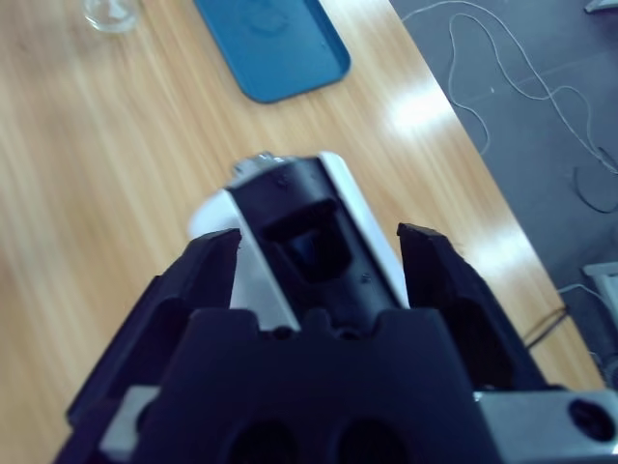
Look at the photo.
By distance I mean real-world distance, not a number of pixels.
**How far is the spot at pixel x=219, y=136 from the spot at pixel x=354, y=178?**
7.1 inches or so.

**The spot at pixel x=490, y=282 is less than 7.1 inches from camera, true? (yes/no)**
No

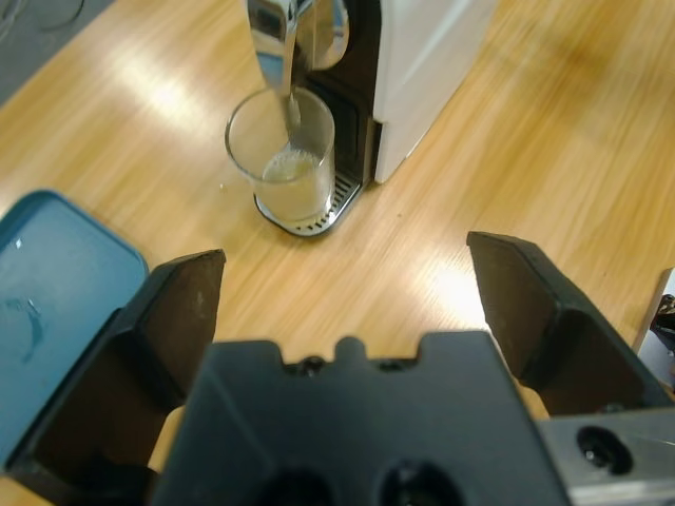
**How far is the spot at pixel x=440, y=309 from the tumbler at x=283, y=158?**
7.9 inches or so.

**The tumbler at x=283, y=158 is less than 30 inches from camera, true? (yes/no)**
Yes

